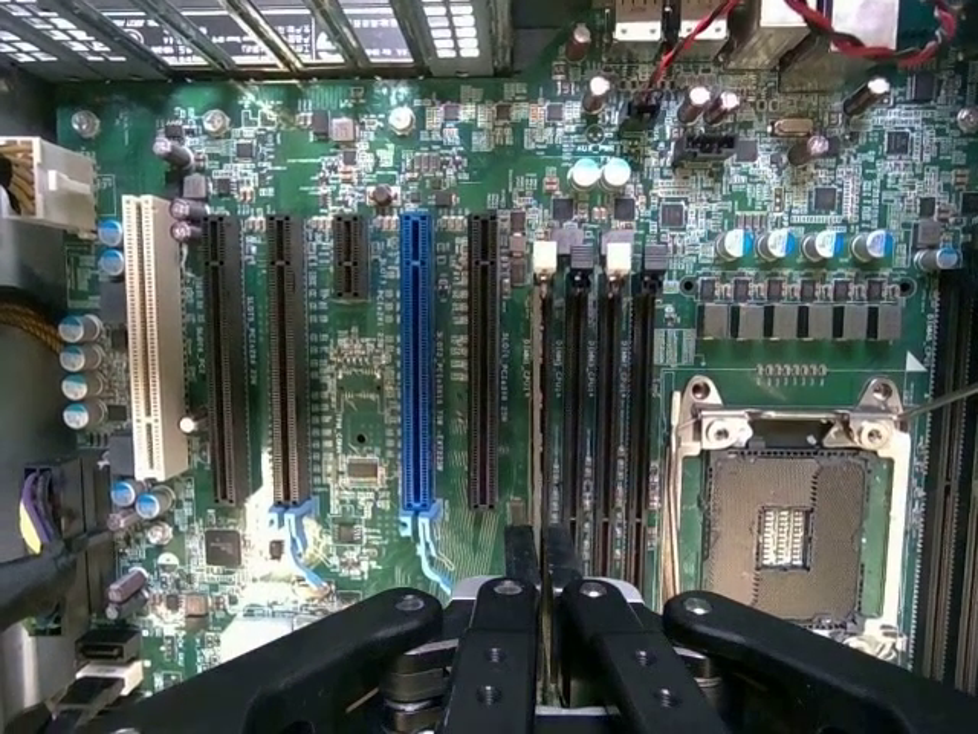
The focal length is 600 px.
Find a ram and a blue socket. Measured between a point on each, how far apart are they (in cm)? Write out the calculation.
Ram: at (537, 435), depth ≈ 18.8 cm
Blue socket: at (416, 367), depth ≈ 18.2 cm
Gap in the image plane ≈ 4.2 cm
Depth gap = 18.8 - 18.2 = 0.6 cm
Distance = √(gap in the image plane² + depth gap²) = √(4.2² + 0.6²) = 4.2 cm
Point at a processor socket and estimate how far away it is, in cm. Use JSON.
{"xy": [789, 529], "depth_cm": 18.9}
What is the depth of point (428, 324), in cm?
18.0
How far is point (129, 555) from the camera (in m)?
0.199
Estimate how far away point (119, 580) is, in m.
0.193
